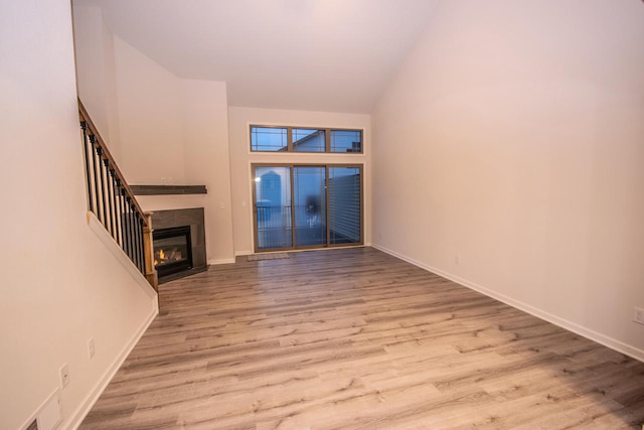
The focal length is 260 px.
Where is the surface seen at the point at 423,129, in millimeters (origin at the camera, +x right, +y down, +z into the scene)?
(1712, -1448, 4348)

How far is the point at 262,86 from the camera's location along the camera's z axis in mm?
4973

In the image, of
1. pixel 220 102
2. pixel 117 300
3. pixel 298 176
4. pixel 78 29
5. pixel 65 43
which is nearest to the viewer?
pixel 65 43

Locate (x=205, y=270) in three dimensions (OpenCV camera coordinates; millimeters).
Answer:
(-2105, 1002, 4652)

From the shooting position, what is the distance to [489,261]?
3273mm

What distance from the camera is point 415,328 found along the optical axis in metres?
2.53

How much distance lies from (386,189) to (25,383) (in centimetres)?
540

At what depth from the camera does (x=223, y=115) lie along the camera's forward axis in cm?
489

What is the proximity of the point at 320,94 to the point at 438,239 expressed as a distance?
3.68m

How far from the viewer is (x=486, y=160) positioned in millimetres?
3242

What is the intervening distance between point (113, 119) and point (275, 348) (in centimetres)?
423

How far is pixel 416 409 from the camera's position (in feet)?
5.23

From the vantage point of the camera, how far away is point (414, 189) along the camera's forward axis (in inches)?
184

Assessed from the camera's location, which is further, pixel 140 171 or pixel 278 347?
pixel 140 171

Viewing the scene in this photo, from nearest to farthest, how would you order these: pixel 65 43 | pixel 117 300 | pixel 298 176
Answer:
pixel 65 43
pixel 117 300
pixel 298 176

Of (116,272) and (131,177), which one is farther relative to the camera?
(131,177)

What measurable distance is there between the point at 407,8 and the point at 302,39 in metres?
1.66

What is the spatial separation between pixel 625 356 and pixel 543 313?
0.64 metres

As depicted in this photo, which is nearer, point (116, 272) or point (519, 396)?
point (519, 396)

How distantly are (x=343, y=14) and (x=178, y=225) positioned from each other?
4230mm

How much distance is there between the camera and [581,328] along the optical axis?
239cm

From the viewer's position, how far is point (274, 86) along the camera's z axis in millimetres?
5008

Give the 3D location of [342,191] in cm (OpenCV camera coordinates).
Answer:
(51, -58, 638)
